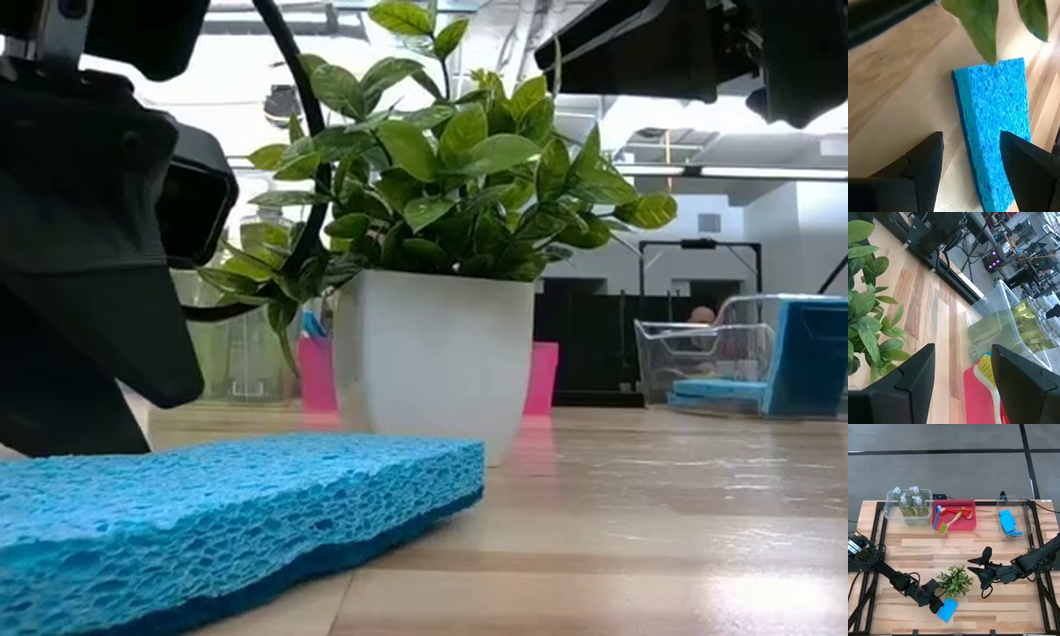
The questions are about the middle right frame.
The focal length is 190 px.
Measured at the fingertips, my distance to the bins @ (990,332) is 40.8 cm.
